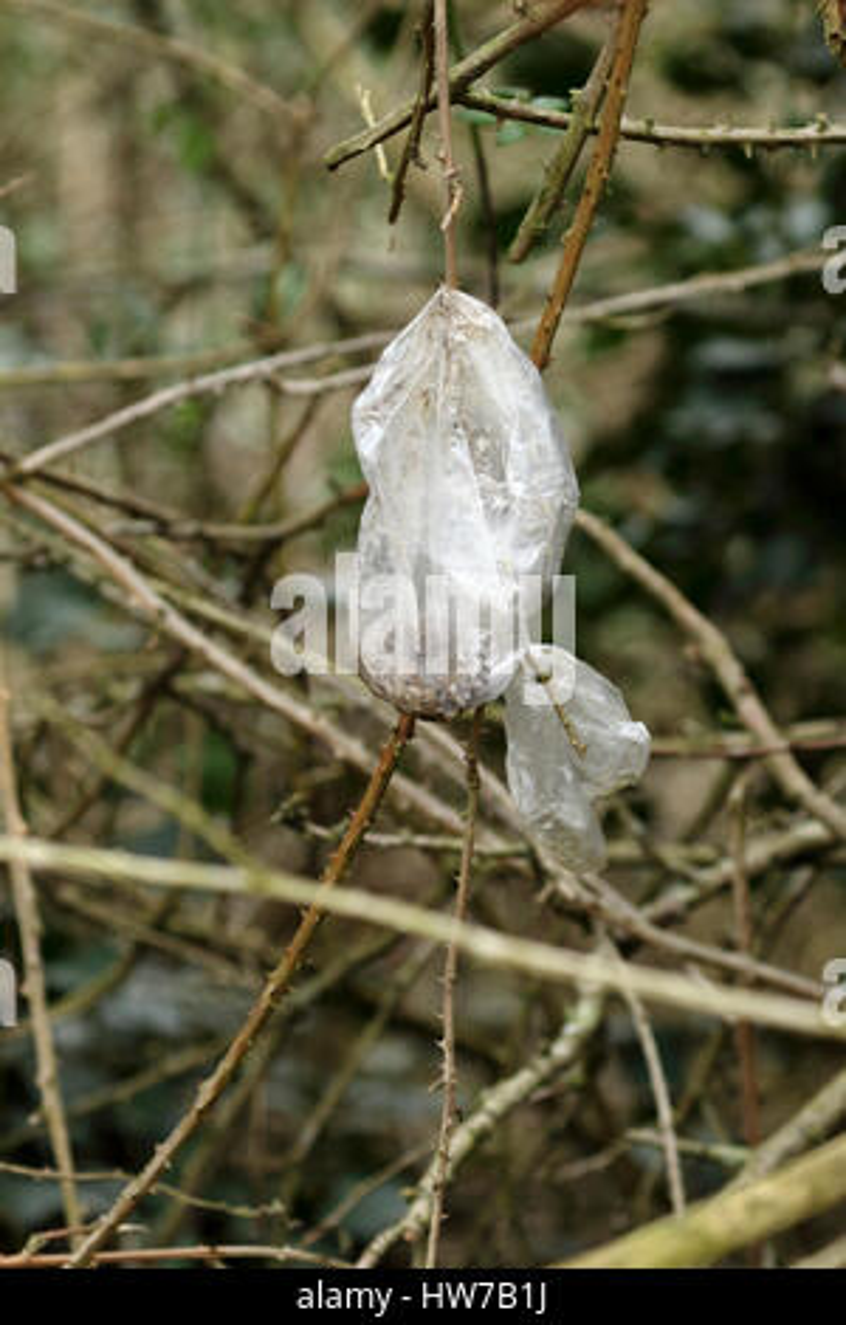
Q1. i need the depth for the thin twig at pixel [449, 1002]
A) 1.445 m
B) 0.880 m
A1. B

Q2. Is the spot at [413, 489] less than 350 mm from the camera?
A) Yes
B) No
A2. B

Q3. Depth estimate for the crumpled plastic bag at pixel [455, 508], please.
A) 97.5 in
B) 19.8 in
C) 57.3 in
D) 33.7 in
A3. D

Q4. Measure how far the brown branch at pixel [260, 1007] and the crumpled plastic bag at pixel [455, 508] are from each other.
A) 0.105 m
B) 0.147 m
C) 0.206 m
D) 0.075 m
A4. C

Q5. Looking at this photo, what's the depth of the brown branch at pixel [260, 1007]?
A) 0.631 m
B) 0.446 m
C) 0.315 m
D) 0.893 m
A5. D

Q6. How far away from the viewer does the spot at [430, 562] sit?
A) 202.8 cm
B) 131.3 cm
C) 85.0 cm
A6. C

